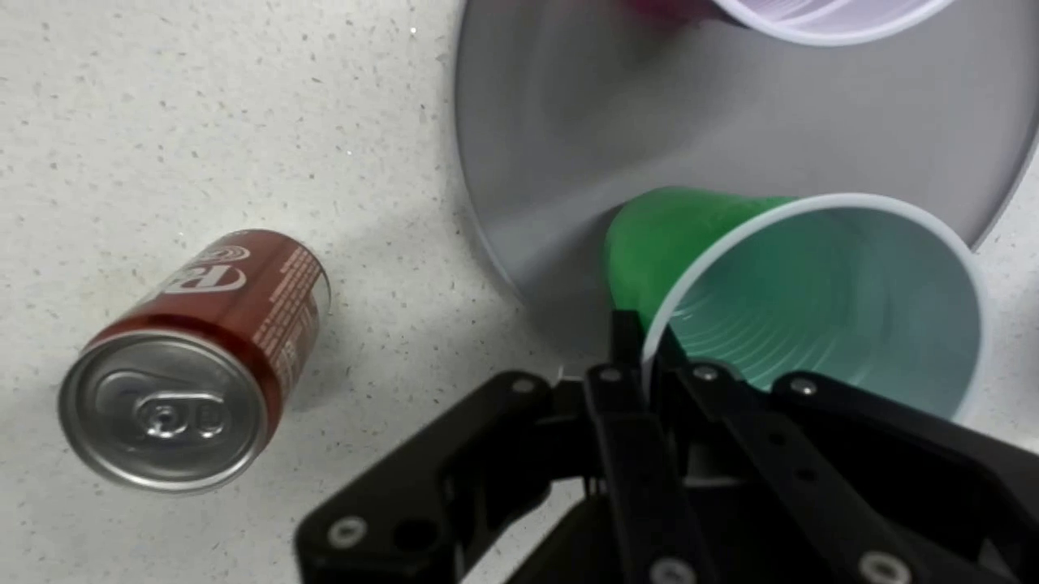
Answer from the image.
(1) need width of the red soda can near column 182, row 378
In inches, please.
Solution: 2.2in
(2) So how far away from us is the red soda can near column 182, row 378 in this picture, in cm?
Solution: 16.3cm
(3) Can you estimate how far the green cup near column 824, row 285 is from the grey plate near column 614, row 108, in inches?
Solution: 4.4in
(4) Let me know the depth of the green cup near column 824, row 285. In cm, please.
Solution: 20.0cm
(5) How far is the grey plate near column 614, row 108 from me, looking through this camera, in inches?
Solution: 10.0in
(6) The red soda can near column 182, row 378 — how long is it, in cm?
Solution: 10.6cm
